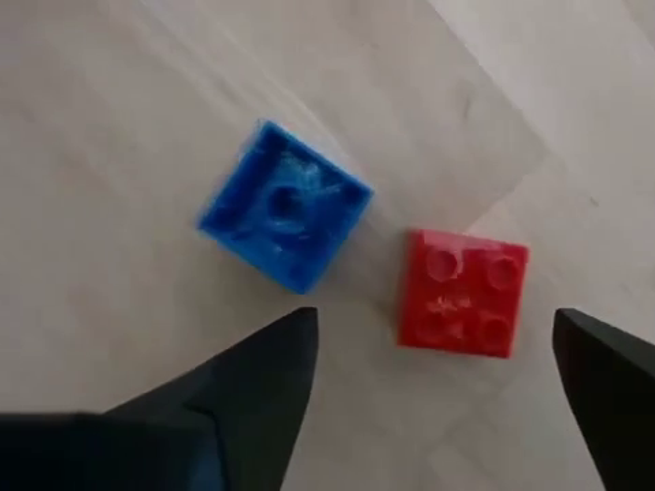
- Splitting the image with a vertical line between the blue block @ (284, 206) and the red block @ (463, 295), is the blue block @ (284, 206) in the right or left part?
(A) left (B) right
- (A) left
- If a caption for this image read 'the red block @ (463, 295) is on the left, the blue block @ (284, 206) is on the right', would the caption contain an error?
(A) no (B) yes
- (B) yes
